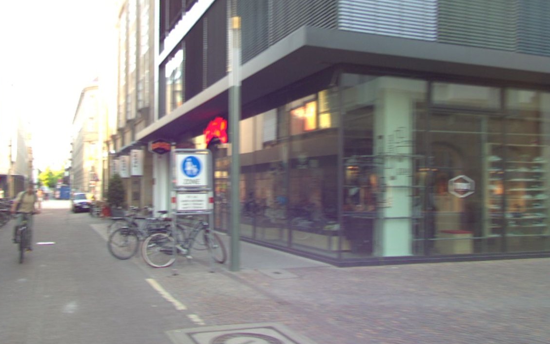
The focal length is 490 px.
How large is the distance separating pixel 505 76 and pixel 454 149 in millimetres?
13845

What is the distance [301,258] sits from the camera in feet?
34.3

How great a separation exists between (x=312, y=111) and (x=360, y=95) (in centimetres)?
217

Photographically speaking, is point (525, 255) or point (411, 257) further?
point (525, 255)

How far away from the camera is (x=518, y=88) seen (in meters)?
11.9

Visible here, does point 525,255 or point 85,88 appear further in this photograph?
point 85,88

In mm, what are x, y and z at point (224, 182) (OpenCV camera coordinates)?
(-905, 188, 8619)

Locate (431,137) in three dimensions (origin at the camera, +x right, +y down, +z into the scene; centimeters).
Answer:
(310, -67, 1038)

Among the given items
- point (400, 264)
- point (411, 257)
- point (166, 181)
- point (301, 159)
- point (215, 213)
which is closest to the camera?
point (215, 213)

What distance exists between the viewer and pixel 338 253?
9.55 metres

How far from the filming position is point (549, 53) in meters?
11.8

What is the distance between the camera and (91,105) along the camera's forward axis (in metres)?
76.7

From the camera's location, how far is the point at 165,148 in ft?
70.0

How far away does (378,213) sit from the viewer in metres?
10.3

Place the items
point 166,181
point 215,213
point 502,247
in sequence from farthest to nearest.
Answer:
1. point 166,181
2. point 502,247
3. point 215,213

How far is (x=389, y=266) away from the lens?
981 cm

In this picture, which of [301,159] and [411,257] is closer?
[411,257]

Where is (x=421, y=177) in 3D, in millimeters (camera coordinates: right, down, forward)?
(3044, 106, 10809)

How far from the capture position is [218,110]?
1473 centimetres

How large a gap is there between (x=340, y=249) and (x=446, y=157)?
11.8 meters

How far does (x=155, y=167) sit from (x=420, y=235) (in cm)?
1578

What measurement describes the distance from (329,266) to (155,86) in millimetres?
17249

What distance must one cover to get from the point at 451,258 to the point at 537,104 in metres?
4.42
